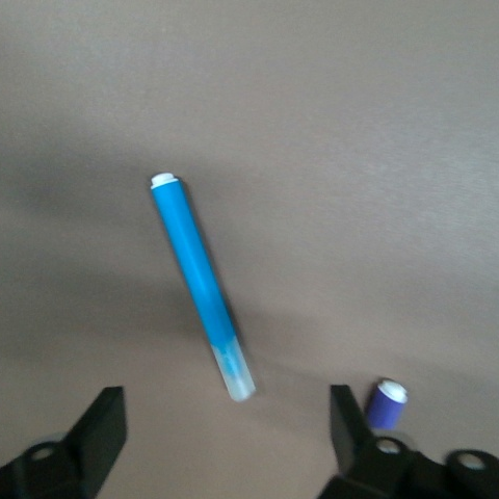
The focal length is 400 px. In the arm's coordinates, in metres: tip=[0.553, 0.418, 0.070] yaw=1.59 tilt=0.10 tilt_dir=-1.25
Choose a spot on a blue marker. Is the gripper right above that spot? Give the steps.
Blue marker: pixel (201, 286)
Spot straight below the gripper: (245, 337)
Error right in the image ≈ -0.022 m
Error up in the image ≈ 0.033 m
Image right, in the arm's axes = (cos(yaw), sin(yaw)) = (cos(1.59), sin(1.59)) = (-0.019, 1.000)
Image up, in the arm's axes = (-sin(yaw), cos(yaw)) = (-1.000, -0.019)
Move = error right · image right + error up · image up = -0.022 · (-0.019, 1.000) + 0.033 · (-1.000, -0.019) = (-0.033, -0.023) m
Goal = tip + move = (0.553, 0.418) + (-0.033, -0.023) = (0.520, 0.395) m
Distance to move = √((-0.033)² + (-0.023)²) = 0.040 m
Lined up (within 0.02 m)? 0.040 ≥ 0.02, so no
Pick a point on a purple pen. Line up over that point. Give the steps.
Purple pen: pixel (386, 402)
Spot straight below the gripper: (245, 337)
Error right in the image ≈ 0.078 m
Error up in the image ≈ -0.033 m
Image right, in the arm's axes = (cos(yaw), sin(yaw)) = (cos(1.59), sin(1.59)) = (-0.019, 1.000)
Image up, in the arm's axes = (-sin(yaw), cos(yaw)) = (-1.000, -0.019)
Move = error right · image right + error up · image up = 0.078 · (-0.019, 1.000) + (-0.033) · (-1.000, -0.019) = (0.032, 0.079) m
Goal = tip + move = (0.553, 0.418) + (0.032, 0.079) = (0.585, 0.497) m
Distance to move = √(0.032² + 0.079²) = 0.085 m
Lined up to begin with (within 0.02 m)? 0.085 ≥ 0.02, so no
